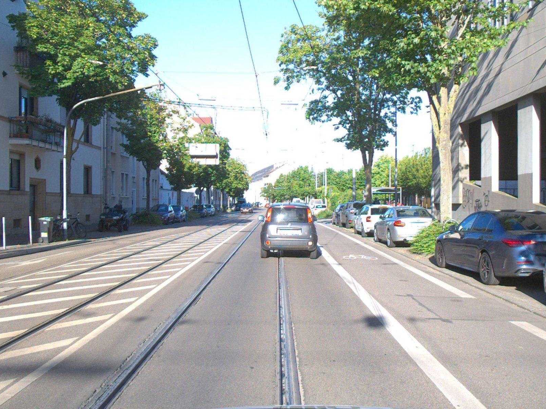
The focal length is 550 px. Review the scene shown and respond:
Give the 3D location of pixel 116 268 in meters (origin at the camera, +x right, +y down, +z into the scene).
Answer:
(-3.71, 1.44, 13.19)

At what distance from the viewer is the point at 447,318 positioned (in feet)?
24.8

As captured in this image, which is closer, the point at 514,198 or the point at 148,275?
the point at 148,275

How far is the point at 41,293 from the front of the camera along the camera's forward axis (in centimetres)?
965

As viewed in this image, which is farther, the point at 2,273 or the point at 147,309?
the point at 2,273

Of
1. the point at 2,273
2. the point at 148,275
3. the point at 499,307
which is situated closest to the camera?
the point at 499,307

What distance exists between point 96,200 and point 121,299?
29.2 m

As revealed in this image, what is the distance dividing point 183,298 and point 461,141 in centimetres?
2262

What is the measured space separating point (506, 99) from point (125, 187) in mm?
30437

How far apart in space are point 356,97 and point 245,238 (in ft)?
39.8

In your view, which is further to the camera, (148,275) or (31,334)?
(148,275)

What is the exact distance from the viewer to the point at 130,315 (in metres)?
7.60

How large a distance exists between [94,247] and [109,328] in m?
13.6

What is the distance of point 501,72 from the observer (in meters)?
22.8

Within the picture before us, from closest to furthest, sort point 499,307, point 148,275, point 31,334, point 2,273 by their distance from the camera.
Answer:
point 31,334 < point 499,307 < point 148,275 < point 2,273

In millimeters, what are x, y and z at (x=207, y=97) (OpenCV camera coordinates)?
(-4881, -7688, 41592)

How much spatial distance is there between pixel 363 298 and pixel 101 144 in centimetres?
3197

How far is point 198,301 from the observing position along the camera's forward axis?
8.79 meters

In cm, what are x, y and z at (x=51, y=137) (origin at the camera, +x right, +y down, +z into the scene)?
(-1169, -338, 2942)

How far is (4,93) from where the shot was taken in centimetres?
2447

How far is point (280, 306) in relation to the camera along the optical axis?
814cm

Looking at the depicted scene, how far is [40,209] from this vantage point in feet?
94.0

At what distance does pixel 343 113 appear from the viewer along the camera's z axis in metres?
28.9
